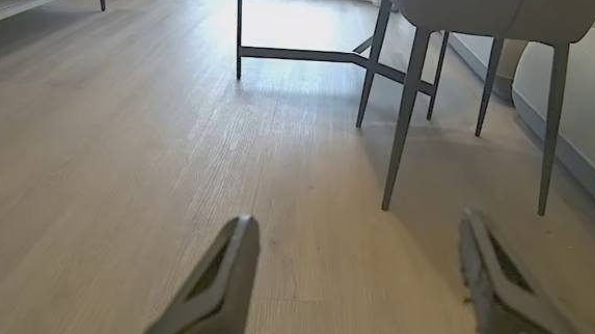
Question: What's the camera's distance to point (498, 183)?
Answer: 128.0 centimeters

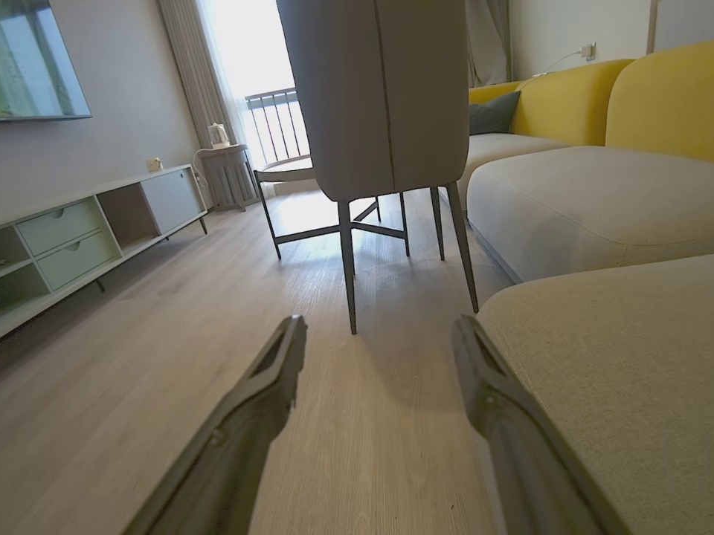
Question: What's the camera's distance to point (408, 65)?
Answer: 80.4 centimeters

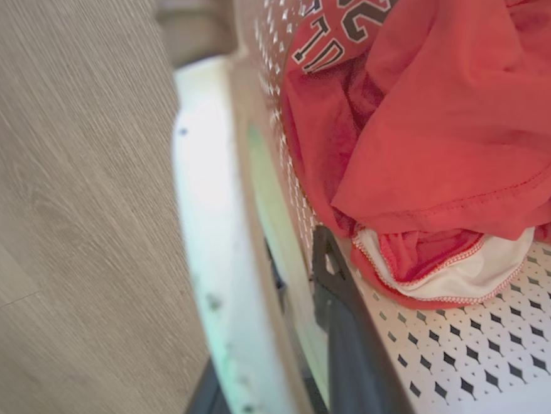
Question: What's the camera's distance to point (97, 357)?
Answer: 41.6 centimeters

